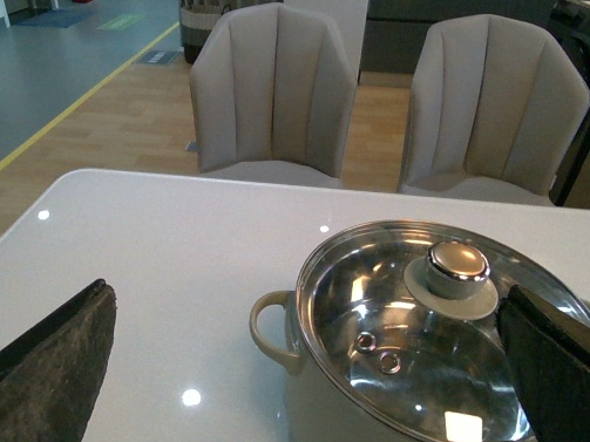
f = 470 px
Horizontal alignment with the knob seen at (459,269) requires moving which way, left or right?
right
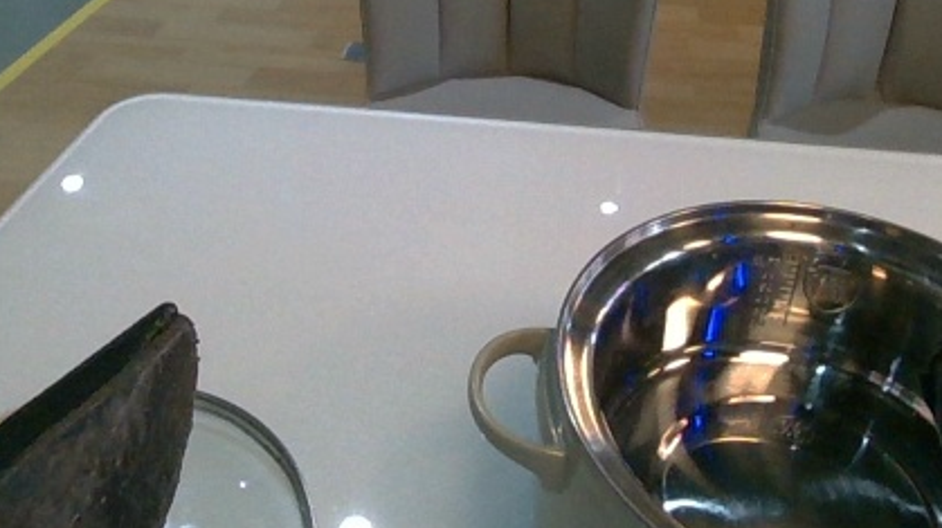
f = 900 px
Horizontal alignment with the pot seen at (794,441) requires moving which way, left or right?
right
